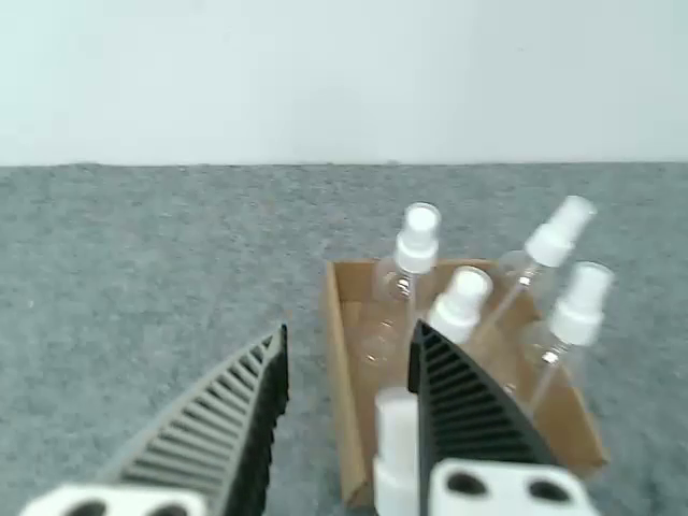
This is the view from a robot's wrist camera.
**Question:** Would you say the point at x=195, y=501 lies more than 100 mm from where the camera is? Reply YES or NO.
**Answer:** NO

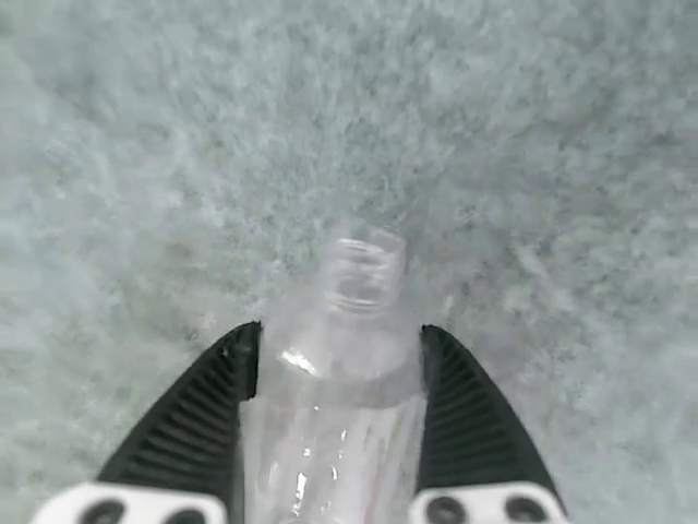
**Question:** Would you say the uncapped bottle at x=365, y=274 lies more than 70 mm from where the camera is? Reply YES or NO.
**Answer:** YES

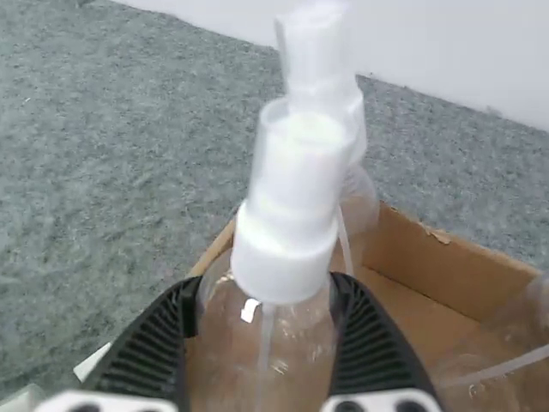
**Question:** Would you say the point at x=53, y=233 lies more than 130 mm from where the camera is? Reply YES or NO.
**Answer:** YES

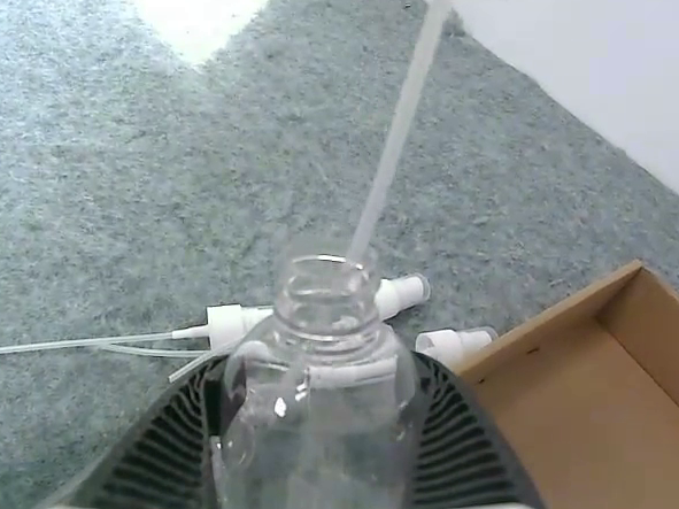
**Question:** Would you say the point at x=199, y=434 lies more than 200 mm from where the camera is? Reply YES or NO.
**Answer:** NO

